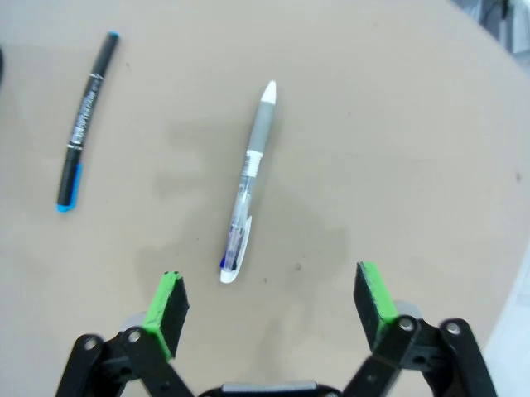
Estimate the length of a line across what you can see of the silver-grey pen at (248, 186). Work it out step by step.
True span ≈ 14.8 cm
Endpoints: (227, 282), (273, 80)
Apparent span = √((273 − 227)² + (282 − 80)²) = 207 px
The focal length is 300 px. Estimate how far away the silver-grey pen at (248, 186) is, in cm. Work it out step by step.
Distance from the camera = focal length × true span / apparent span = 300 × 14.8 / 207 = 21.4 cm
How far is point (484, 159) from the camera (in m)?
0.245
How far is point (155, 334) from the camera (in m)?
0.094
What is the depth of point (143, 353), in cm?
8.1
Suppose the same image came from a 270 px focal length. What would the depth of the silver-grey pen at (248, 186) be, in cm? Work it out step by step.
Distance from the camera = focal length × true span / apparent span = 270 × 14.8 / 207 = 19.3 cm
